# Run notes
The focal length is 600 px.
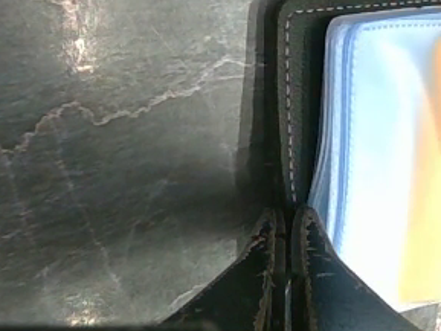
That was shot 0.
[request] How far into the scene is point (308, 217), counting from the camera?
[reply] 13.9cm.
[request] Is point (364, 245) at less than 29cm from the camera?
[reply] Yes.
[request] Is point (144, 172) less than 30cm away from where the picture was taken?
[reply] Yes.
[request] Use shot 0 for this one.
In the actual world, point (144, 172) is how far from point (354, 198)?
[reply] 5.6cm.
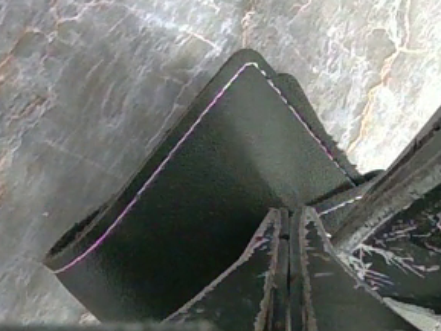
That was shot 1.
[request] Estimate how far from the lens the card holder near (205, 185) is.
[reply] 14.3cm.
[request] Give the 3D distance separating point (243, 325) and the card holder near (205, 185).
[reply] 6.5cm.
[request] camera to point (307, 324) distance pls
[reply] 8.1cm.
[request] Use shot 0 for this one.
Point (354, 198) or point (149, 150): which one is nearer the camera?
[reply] Point (149, 150).
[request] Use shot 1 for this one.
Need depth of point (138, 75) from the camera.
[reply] 15.0cm.
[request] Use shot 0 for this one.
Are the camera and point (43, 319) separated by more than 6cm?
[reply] Yes.
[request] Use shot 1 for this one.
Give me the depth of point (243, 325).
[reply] 8.0cm.
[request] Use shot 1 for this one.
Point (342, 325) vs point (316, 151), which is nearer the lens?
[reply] Point (342, 325).
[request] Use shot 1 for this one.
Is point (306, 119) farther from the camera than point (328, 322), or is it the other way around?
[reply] Point (306, 119).
